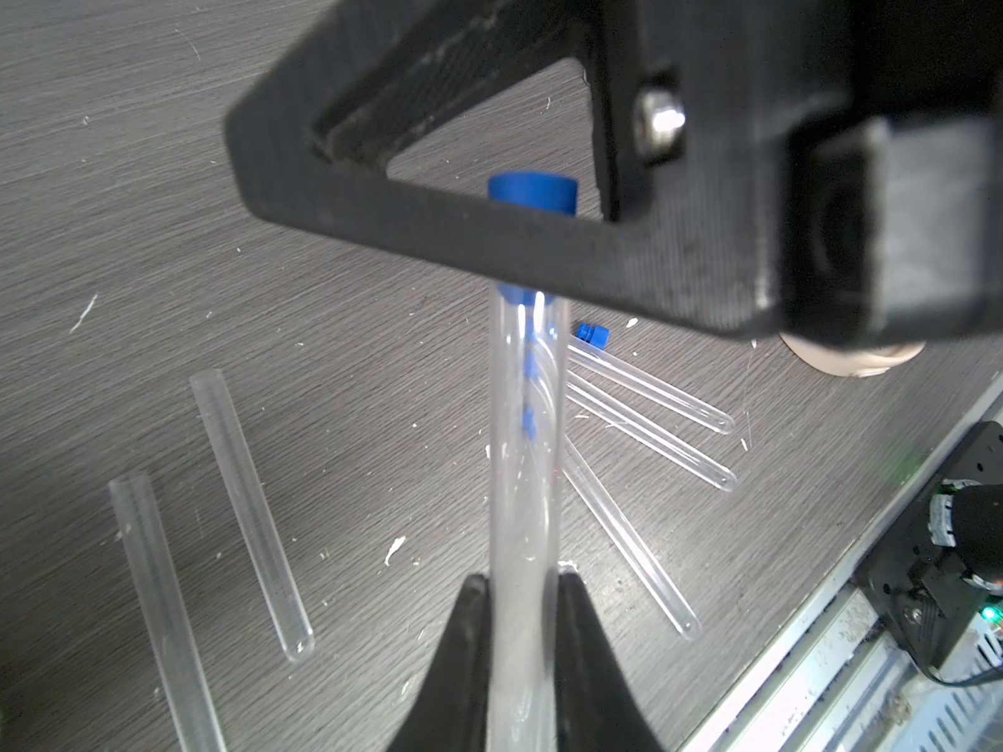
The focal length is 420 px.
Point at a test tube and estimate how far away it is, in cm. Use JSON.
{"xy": [209, 387], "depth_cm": 23.7}
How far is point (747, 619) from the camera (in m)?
0.271
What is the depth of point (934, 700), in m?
0.278
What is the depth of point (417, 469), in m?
0.252
